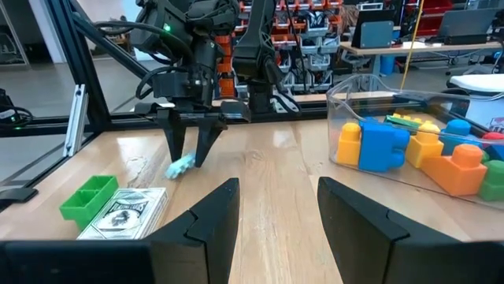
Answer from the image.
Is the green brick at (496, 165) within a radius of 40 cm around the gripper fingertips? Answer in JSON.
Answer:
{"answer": true}
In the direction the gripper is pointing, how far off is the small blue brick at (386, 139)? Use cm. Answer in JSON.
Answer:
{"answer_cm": 22.3}
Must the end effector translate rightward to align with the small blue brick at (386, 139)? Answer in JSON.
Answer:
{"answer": true}
